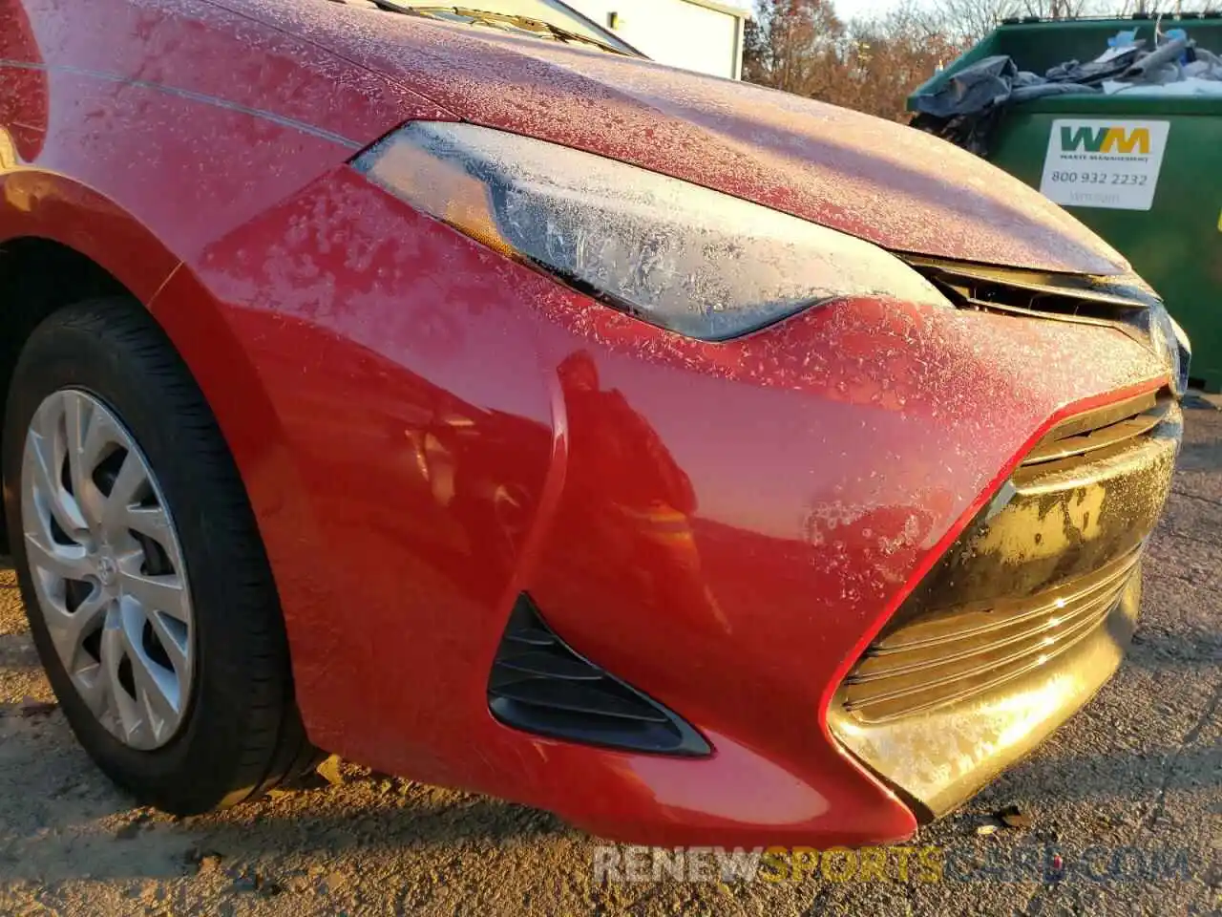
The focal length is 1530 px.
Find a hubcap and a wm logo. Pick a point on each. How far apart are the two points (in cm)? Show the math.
Hubcap: pixel (107, 567), depth ~ 170.3 cm
Wm logo: pixel (1105, 139), depth ~ 417.6 cm
Difference in the image plane ~ 214.6 cm
Depth difference = 417.6 - 170.3 = 247.3 cm
Total distance = sqrt(difference in the image plane**2 + depth difference**2) = sqrt(214.6**2 + 247.3**2) = 327.4 cm
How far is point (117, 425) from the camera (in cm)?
162.2
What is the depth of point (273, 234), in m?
1.467
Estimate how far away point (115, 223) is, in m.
1.568
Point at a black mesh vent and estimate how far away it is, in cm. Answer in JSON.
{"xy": [576, 695], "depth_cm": 144.7}
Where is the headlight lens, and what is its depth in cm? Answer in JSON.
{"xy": [632, 229], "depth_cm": 144.2}
